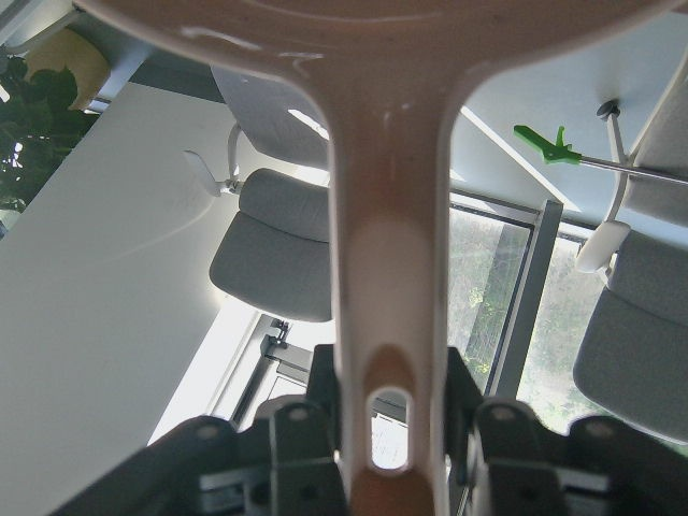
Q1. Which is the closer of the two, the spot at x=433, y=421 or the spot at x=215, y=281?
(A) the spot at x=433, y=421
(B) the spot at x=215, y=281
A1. A

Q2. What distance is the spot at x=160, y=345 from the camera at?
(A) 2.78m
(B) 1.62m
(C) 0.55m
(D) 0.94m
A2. B

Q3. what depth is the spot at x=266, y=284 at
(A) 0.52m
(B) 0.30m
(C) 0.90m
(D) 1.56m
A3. D

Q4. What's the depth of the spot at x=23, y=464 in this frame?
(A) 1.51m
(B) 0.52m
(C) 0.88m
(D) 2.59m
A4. A

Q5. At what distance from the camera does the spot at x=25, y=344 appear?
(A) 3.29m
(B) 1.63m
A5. B

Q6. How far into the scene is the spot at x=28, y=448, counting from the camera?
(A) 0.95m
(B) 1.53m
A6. B

